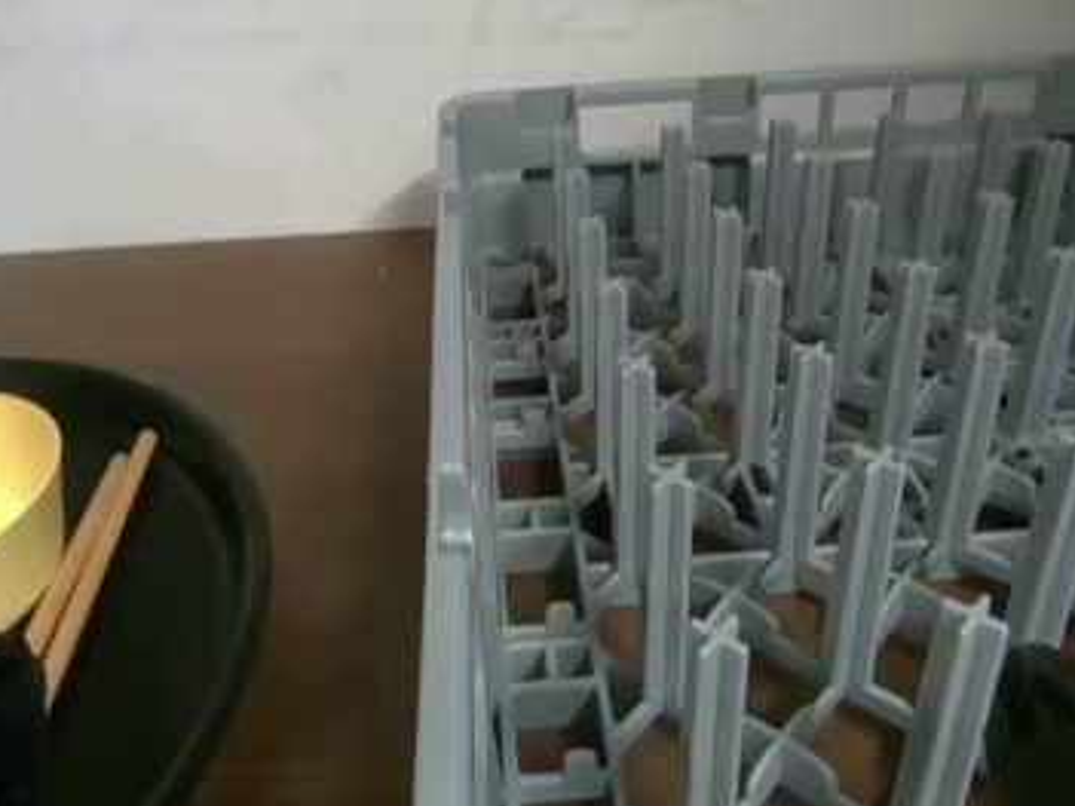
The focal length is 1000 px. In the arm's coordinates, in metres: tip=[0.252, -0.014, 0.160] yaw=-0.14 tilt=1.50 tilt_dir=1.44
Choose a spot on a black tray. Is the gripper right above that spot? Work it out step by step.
Black tray: pixel (169, 645)
Spot straight below the gripper: below the image
Offset right in the image ≈ -0.123 m
Offset up in the image ≈ 0.168 m
Image right, in the arm's axes = (cos(yaw), sin(yaw)) = (cos(-0.14), sin(-0.14)) = (0.990, -0.140)
Image up, in the arm's axes = (-sin(yaw), cos(yaw)) = (0.140, 0.990)
Move = offset right * image right + offset up * image up = -0.123 * (0.990, -0.140) + 0.168 * (0.140, 0.990) = (-0.098, 0.184) m
New position = tip + move = (0.252, -0.014) + (-0.098, 0.184) = (0.154, 0.170) m
Length of the move = sqrt((-0.098)^2 + 0.184^2) = 0.208 m
Lined up (within 0.02 m)? 0.208 >= 0.02, so no
